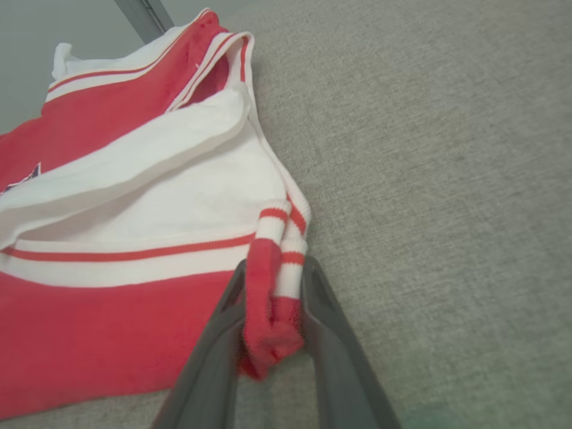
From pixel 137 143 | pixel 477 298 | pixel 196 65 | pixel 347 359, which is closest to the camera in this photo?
pixel 347 359

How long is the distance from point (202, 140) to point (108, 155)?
0.043 m

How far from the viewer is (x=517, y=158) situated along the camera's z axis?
4.05 inches

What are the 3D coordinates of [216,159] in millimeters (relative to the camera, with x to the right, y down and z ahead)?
(-29, -22, 125)

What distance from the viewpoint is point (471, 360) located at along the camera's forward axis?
0.077 m

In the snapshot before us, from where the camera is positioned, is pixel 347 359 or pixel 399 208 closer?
pixel 347 359

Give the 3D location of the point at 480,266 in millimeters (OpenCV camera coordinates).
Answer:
(56, 15, 88)

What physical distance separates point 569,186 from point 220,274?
4.42 inches

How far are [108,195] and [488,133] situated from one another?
145 millimetres

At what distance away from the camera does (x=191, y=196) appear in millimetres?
118

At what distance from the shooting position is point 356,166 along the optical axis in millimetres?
119

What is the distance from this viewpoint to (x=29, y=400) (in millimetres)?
98

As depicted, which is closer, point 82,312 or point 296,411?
point 296,411

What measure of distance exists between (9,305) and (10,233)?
0.030 meters

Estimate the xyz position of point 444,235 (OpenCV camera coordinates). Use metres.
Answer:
(0.049, 0.007, 0.095)

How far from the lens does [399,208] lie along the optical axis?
4.11 inches

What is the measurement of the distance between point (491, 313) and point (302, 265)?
0.052 m

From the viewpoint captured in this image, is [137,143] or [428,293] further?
[137,143]

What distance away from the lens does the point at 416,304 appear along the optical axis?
8.7cm

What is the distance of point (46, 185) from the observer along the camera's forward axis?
0.120 metres

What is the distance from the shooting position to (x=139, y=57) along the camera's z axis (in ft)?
0.712

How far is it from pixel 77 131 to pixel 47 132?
3.3cm

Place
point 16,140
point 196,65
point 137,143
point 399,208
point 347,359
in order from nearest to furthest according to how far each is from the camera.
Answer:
1. point 347,359
2. point 399,208
3. point 137,143
4. point 196,65
5. point 16,140
